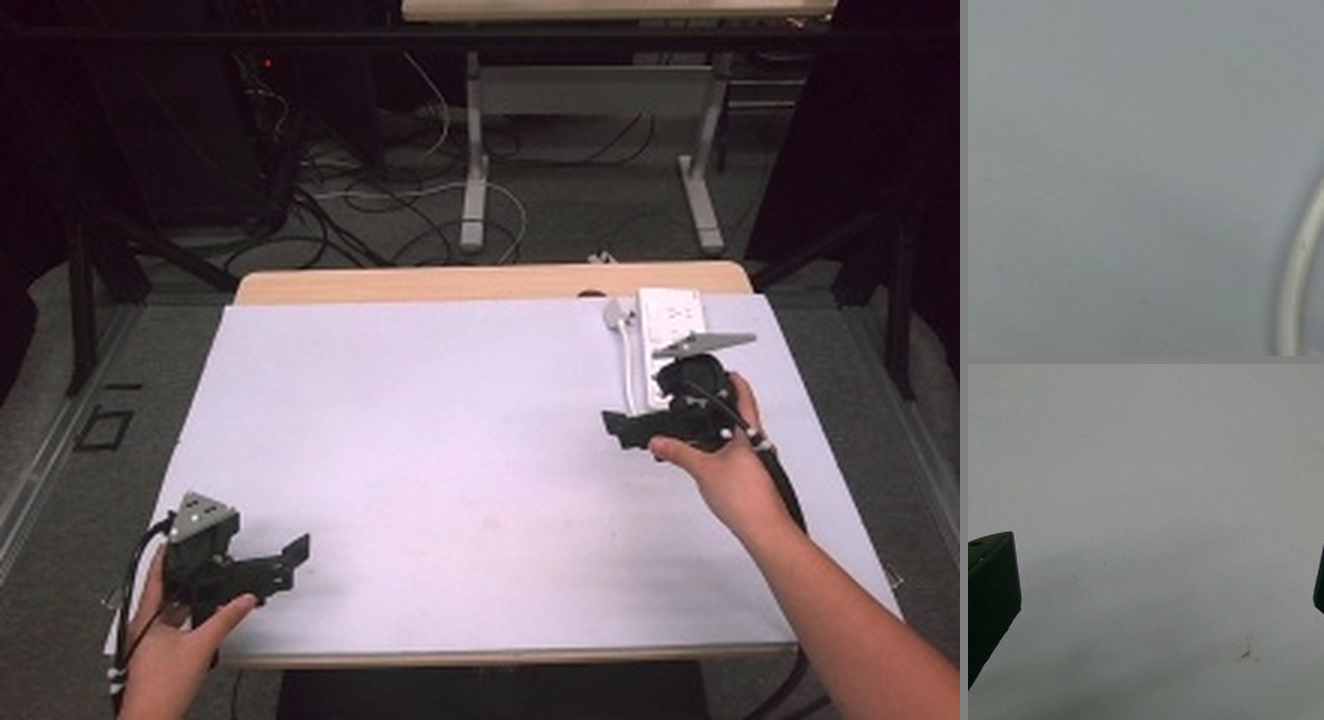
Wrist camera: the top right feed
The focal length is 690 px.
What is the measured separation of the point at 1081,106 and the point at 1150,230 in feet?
0.186

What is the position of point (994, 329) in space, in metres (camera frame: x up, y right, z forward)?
(-0.046, -0.046, 0.207)

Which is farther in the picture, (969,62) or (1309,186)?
(969,62)

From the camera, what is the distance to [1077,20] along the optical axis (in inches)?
10.94

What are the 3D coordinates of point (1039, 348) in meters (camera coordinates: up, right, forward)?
(-0.051, -0.032, 0.205)

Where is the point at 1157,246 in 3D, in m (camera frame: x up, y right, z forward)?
(-0.022, 0.003, 0.225)

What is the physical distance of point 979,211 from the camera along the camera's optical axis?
0.229 meters

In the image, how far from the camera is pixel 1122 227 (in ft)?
0.749

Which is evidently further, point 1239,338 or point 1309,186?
point 1309,186

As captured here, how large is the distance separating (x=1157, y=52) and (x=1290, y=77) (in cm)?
5.1

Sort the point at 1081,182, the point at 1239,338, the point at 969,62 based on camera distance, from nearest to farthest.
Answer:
1. the point at 1239,338
2. the point at 1081,182
3. the point at 969,62

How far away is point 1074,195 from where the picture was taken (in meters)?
0.234

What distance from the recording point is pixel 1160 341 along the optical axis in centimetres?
20.8

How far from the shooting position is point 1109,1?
28.4 centimetres

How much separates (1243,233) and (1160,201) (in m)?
0.029

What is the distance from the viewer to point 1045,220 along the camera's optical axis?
0.228 m

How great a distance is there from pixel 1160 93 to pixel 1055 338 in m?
0.101

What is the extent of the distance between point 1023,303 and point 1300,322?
84 mm

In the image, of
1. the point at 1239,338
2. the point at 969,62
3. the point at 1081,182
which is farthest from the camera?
the point at 969,62

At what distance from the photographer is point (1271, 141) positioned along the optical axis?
0.250 m

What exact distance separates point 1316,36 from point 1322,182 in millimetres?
76

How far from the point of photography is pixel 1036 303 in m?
0.213
